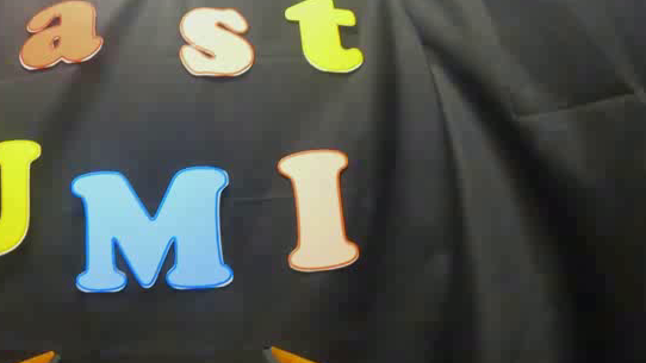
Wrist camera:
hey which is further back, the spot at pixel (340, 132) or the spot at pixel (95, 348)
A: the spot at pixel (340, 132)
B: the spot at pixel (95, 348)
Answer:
A
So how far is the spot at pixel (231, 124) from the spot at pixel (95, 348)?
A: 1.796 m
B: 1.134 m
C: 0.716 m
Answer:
C
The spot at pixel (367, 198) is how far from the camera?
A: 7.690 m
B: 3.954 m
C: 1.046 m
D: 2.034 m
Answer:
C
